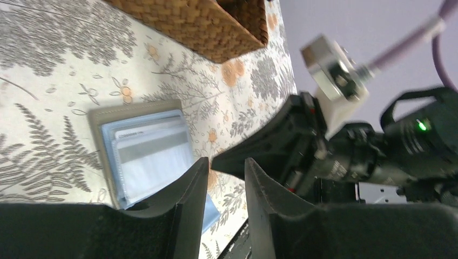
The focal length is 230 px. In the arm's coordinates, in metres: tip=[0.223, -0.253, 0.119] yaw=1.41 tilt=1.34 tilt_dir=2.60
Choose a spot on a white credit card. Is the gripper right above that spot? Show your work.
White credit card: at (164, 123)
Going straight down, the gripper lands at: (129, 169)
Gap right in the image ≈ 0.034 m
Gap up in the image ≈ 0.050 m
Image right, in the arm's axes = (cos(yaw), sin(yaw)) = (cos(1.41), sin(1.41)) = (0.160, 0.987)
Image up, in the arm's axes = (-sin(yaw), cos(yaw)) = (-0.987, 0.160)
Move = gap right · image right + gap up · image up = 0.034 · (0.160, 0.987) + 0.050 · (-0.987, 0.160) = (-0.044, 0.042) m
Target = tip + move = (0.223, -0.253) + (-0.044, 0.042) = (0.179, -0.211) m
Distance to move = √((-0.044)² + 0.042²) = 0.061 m
Lined up (within 0.02 m)? 0.061 ≥ 0.02, so no
